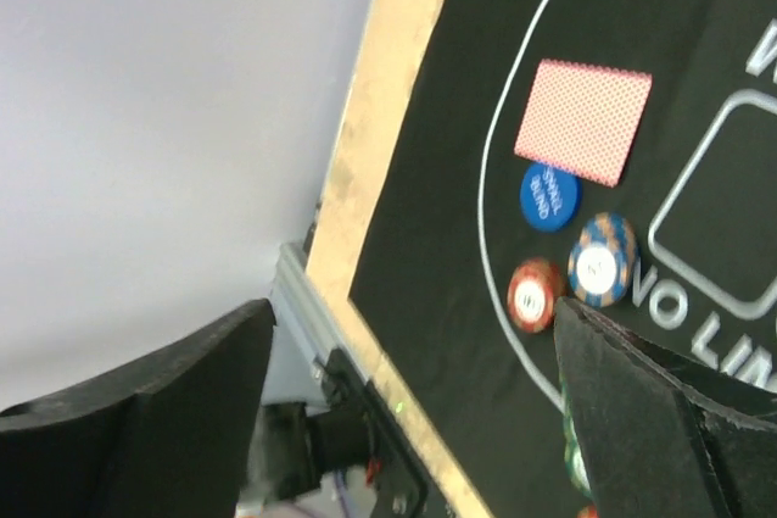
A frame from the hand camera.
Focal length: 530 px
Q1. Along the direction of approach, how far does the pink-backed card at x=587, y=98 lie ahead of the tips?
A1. 21.2 centimetres ahead.

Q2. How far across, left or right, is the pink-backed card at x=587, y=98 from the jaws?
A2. Estimate: 11.0 centimetres to the right.

